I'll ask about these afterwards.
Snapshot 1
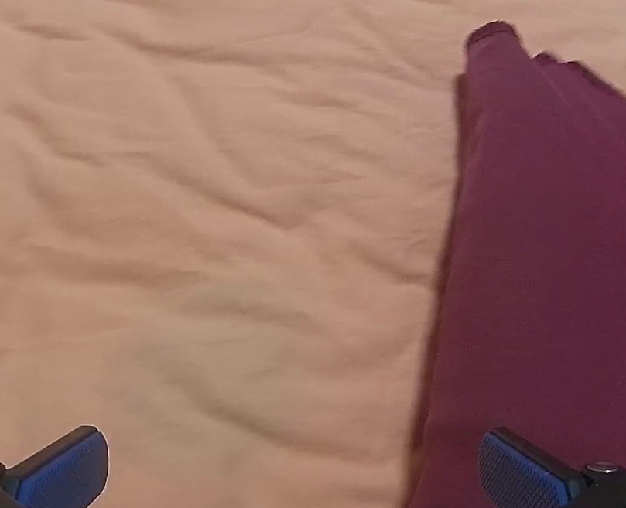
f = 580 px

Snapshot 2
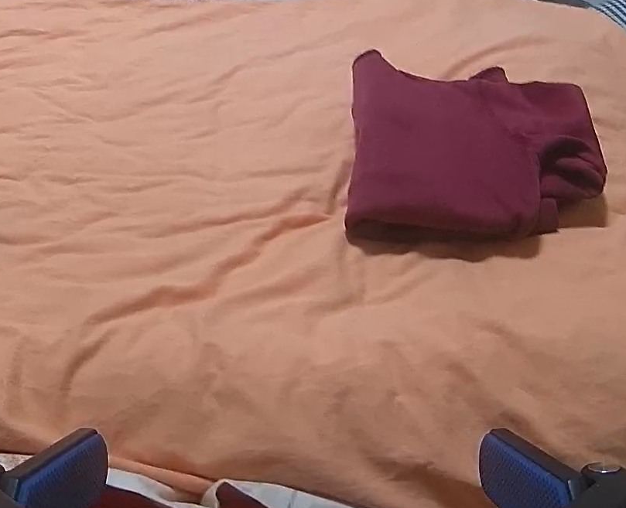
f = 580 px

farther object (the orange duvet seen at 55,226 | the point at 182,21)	point at 182,21
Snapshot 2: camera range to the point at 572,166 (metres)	0.536
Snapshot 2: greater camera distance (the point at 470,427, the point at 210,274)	point at 210,274
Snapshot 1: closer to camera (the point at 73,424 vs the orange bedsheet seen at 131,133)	point at 73,424
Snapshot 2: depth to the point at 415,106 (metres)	0.603
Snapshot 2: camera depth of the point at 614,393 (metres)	0.406
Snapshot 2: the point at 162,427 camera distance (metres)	0.380
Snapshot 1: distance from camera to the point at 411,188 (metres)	0.300
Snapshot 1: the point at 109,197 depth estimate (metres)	0.281
